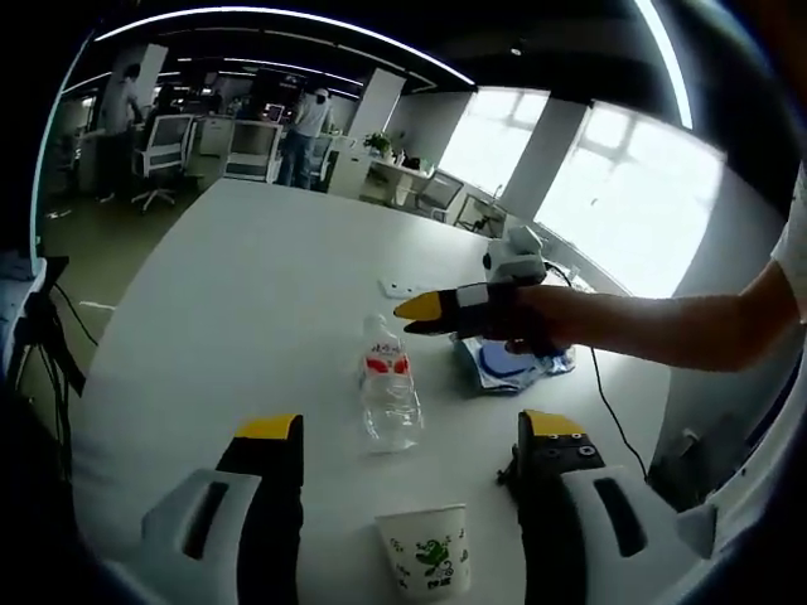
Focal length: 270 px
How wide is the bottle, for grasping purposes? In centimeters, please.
Probably around 5.5 centimetres.
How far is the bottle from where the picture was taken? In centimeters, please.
Roughly 24.8 centimetres.
